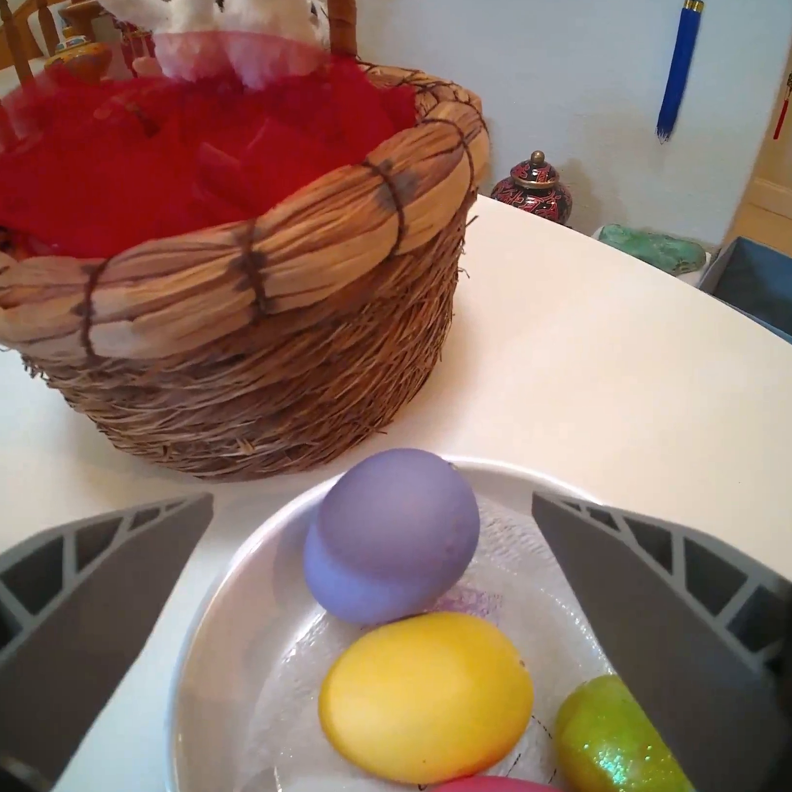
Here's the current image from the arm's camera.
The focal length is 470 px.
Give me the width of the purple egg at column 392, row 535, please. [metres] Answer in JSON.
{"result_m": 0.051}
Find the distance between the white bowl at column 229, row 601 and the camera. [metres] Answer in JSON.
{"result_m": 0.122}
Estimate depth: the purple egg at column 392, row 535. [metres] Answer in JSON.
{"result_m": 0.112}
